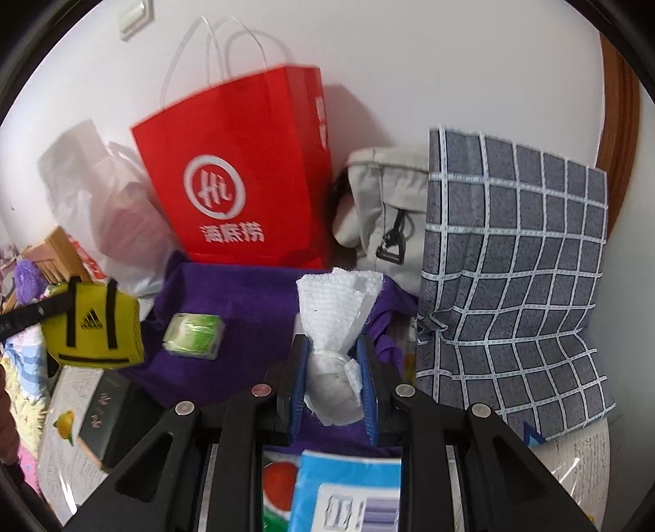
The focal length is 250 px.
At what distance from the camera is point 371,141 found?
12.34 inches

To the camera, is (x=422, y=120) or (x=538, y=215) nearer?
(x=538, y=215)

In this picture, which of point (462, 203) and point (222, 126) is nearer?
point (462, 203)

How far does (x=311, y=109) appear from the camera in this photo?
23.0 cm

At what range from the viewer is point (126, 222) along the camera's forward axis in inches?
11.10

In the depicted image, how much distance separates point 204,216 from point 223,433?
303mm

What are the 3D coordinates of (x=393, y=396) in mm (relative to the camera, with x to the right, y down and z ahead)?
(18, 36, 70)

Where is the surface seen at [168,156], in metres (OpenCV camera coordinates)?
(-0.200, -0.148, 0.231)

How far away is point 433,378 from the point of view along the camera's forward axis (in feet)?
0.667

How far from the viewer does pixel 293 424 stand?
0.064 m

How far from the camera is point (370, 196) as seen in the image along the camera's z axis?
0.861 feet

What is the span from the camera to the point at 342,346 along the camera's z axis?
11.4 cm

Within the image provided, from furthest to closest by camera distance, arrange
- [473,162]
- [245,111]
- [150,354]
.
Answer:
[150,354] → [245,111] → [473,162]

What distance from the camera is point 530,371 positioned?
0.200 metres

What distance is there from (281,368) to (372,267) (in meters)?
0.230

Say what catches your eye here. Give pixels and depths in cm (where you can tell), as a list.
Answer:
- dark box (105, 413)
- purple towel (254, 295): 33.4 cm
- bunched white cloth (334, 323): 11.9 cm
- grey bag (389, 213): 26.5 cm
- green tissue pack (195, 334): 27.1 cm

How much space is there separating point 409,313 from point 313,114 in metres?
0.250

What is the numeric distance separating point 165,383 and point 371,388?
30.0cm
